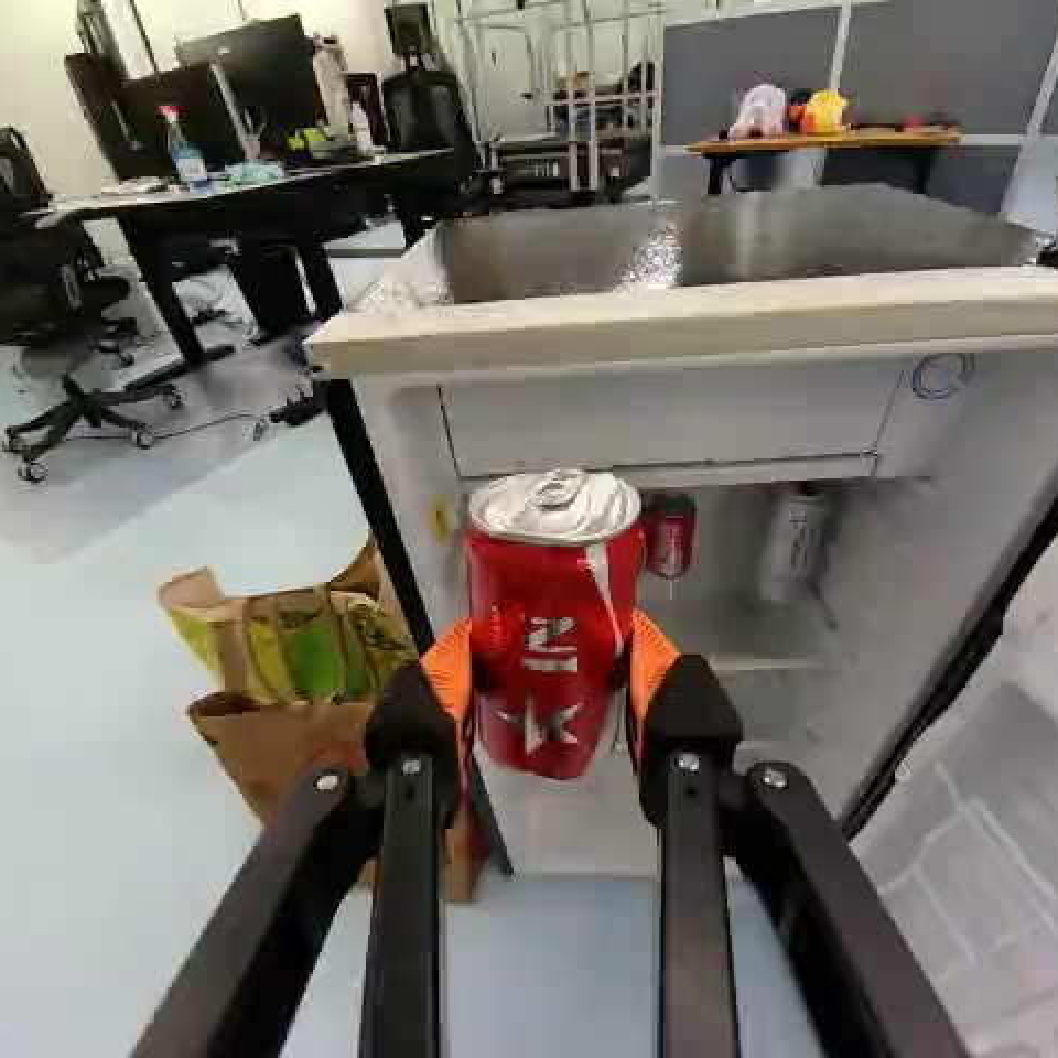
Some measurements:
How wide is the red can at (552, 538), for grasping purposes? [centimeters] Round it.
5 centimeters
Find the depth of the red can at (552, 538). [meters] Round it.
0.16 meters
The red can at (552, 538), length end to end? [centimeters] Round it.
11 centimeters
